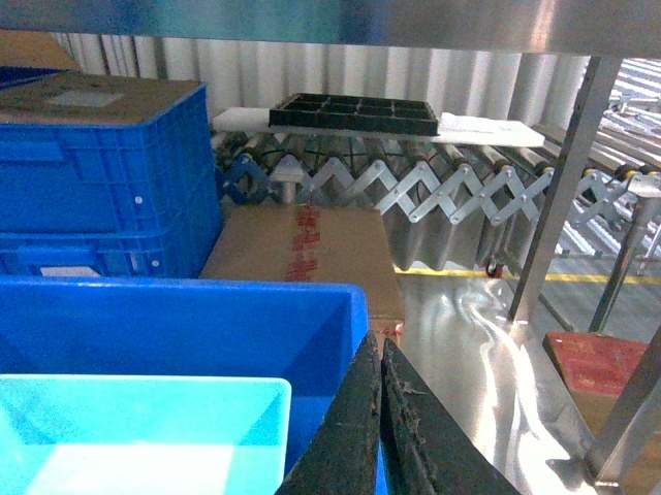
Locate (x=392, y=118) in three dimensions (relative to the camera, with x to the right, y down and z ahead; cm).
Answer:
(15.1, -38.1, 113.0)

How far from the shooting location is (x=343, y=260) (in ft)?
2.828

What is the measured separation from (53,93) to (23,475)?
2.028 feet

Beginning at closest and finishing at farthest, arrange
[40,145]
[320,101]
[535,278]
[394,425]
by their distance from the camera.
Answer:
[394,425]
[40,145]
[535,278]
[320,101]

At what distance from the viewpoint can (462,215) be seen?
1.098 m

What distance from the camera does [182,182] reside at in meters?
0.717

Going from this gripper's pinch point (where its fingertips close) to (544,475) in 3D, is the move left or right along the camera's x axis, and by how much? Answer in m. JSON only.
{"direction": "right", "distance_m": 0.320}

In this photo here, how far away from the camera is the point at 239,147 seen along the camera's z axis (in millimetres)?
1167

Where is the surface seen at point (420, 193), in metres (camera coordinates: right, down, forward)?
(0.221, -0.169, 1.099)

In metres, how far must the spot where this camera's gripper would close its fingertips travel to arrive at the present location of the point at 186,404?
0.413

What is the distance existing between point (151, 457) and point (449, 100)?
1.490 m

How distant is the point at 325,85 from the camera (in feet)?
5.131

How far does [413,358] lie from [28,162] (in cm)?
75.1

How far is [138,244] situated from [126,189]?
0.086 metres

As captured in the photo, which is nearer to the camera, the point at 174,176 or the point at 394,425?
the point at 394,425

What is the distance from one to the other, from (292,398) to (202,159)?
0.539 m

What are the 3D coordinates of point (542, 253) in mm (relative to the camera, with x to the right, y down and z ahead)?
(436, -8, 879)

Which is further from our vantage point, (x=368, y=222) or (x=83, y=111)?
(x=368, y=222)

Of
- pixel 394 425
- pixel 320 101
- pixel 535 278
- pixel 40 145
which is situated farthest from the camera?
pixel 320 101

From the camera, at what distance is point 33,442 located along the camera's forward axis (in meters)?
0.477

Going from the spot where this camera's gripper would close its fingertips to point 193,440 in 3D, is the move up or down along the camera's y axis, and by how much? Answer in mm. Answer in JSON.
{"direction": "down", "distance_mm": 190}

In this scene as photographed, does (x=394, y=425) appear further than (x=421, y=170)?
No

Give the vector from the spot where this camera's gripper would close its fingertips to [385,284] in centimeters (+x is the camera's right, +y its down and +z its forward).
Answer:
(8.4, 3.0, 70.2)

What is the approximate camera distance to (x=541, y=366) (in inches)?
33.81

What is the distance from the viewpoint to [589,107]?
73.8 cm

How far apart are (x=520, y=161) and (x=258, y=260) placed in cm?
76.7

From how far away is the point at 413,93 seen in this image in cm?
156.0
